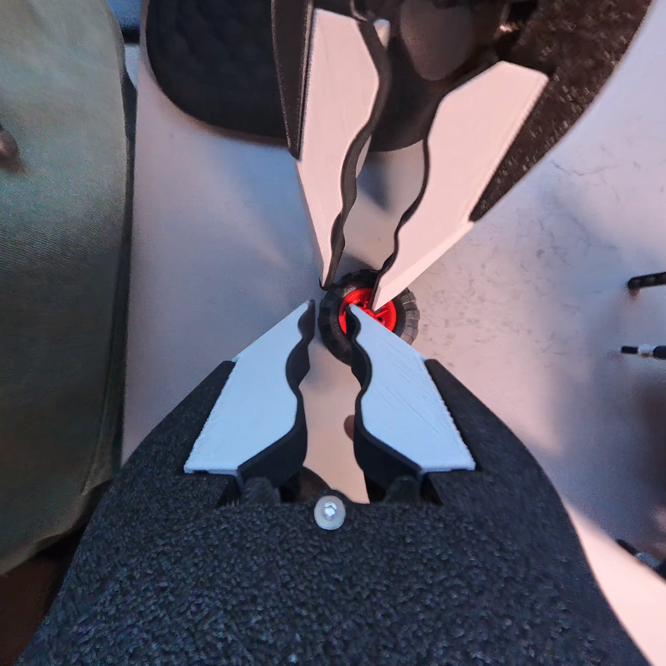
[INFO] the spot at (664, 434) distance to camera: 0.170 metres.
[INFO] est. distance the spot at (602, 161) to the spot at (514, 369): 0.140 metres.
[INFO] the spot at (448, 484) distance from viewpoint: 0.060 metres.
[INFO] range to the spot at (662, 247): 0.171 metres.
[INFO] sensor-to-spot at (514, 369) distance: 0.173 metres.
